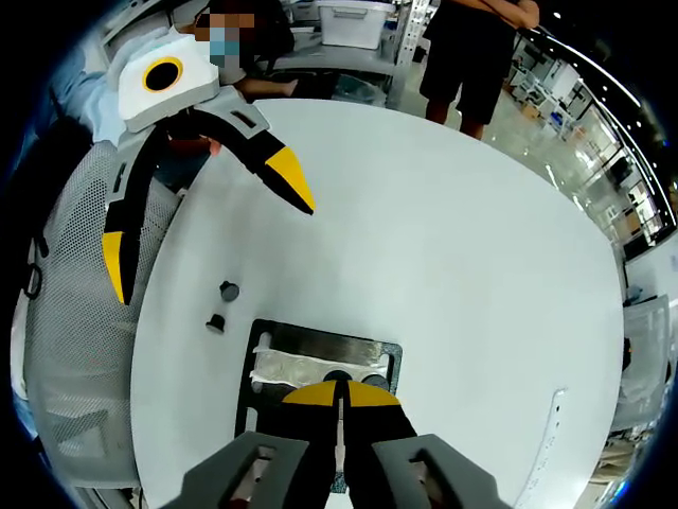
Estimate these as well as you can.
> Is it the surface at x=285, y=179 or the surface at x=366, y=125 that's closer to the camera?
surface at x=285, y=179
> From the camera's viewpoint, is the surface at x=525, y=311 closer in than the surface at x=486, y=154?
yes
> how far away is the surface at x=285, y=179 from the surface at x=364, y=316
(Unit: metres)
0.137
